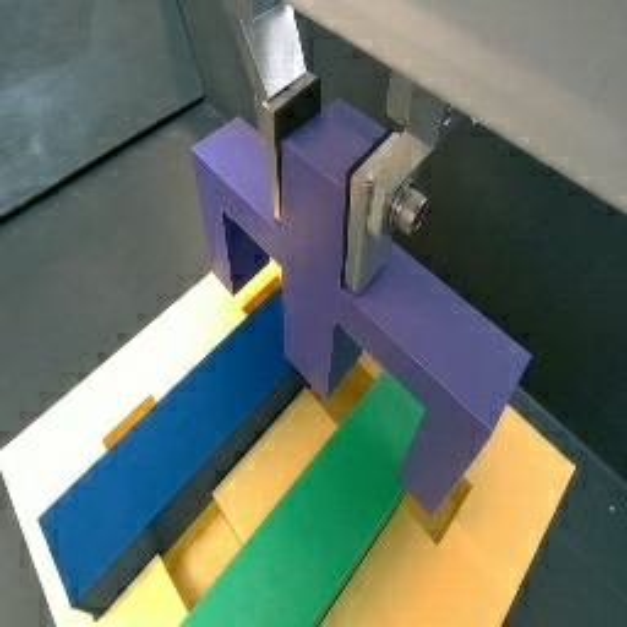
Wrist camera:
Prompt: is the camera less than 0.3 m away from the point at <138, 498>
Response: yes

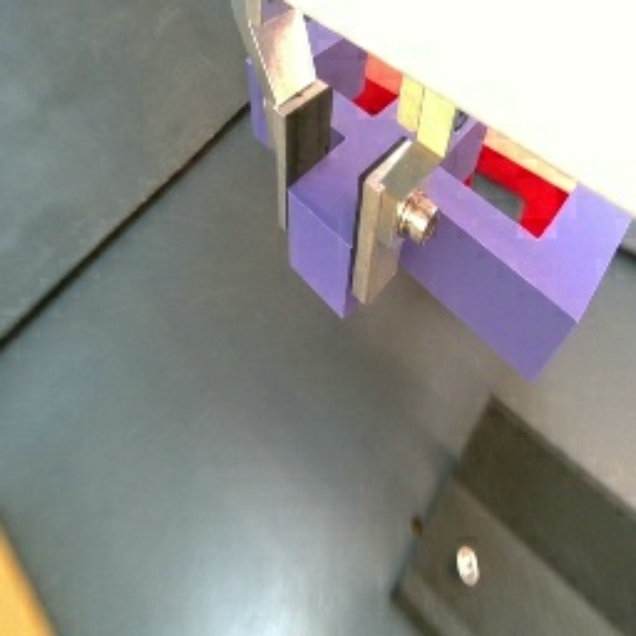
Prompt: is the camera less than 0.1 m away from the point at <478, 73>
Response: yes

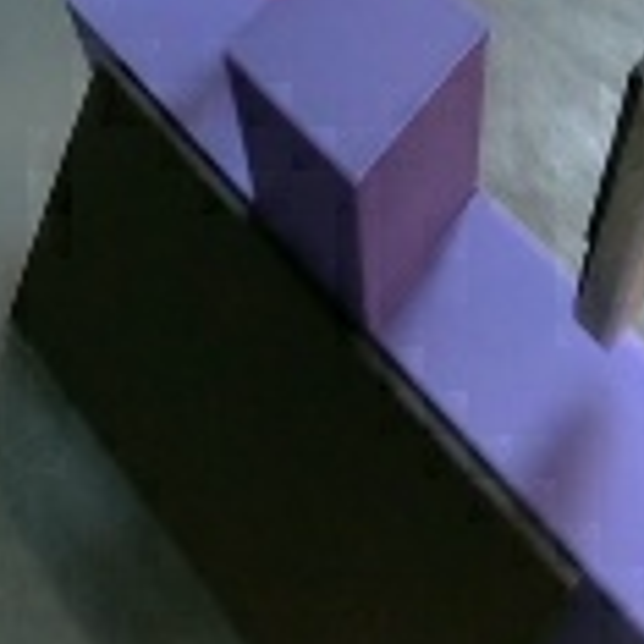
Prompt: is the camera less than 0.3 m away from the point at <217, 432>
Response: yes

